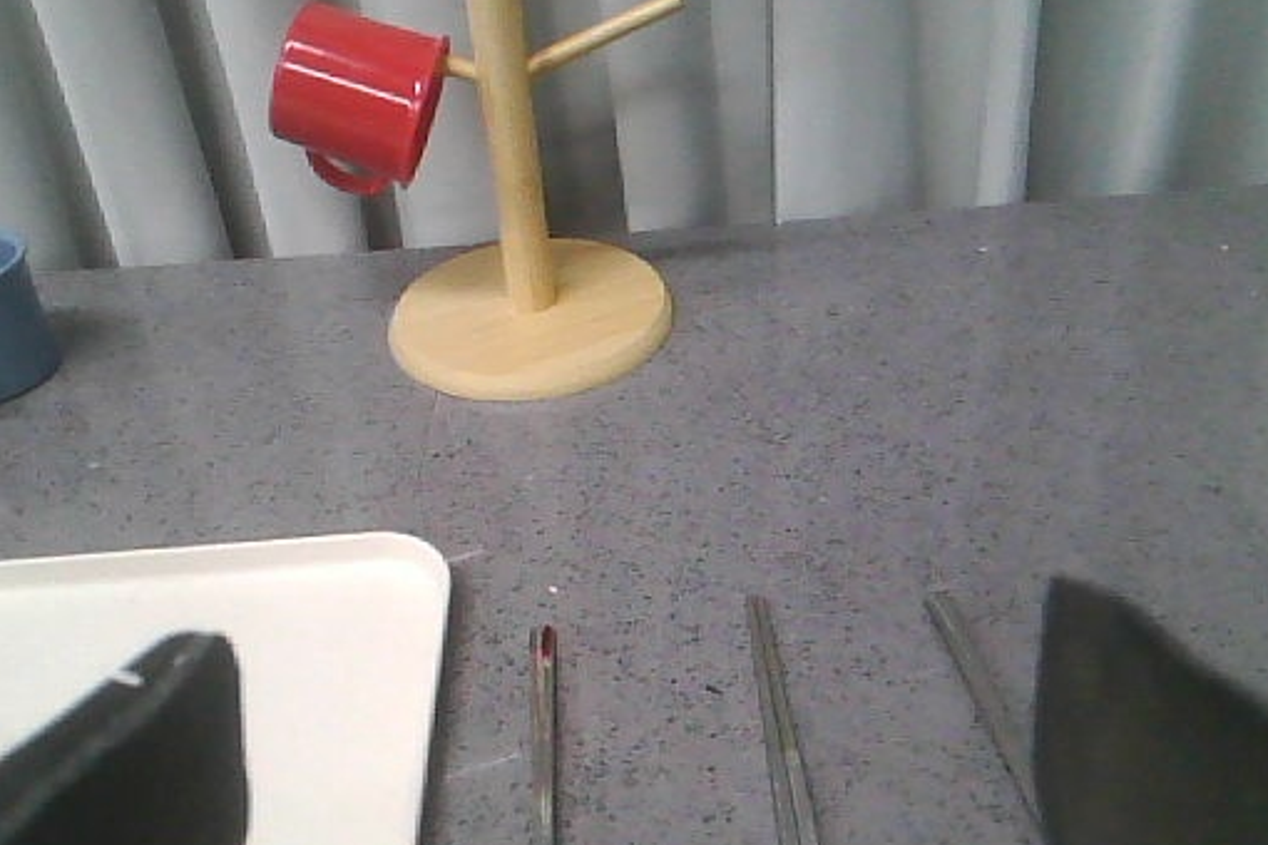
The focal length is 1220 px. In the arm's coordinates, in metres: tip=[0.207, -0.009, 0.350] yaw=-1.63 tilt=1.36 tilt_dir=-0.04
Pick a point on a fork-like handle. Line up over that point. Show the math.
Fork-like handle: at (540, 634)
Going straight down, the gripper lands: below the picture
Error right in the picture ≈ -0.064 m
Error up in the picture ≈ 0.251 m
Picture right, in the arm's axes = (cos(yaw), sin(yaw)) = (cos(-1.63), sin(-1.63)) = (-0.059, -0.998)
Picture up, in the arm's axes = (-sin(yaw), cos(yaw)) = (0.998, -0.059)
Move = error right × picture right + error up × picture up = -0.064 × (-0.059, -0.998) + 0.251 × (0.998, -0.059) = (0.254, 0.049) m
Goal = tip + move = (0.207, -0.009) + (0.254, 0.049) = (0.461, 0.040) m
Distance to move = √(0.254² + 0.049²) = 0.259 m
Lined up before the move (within 0.02 m)? 0.259 ≥ 0.02, so no
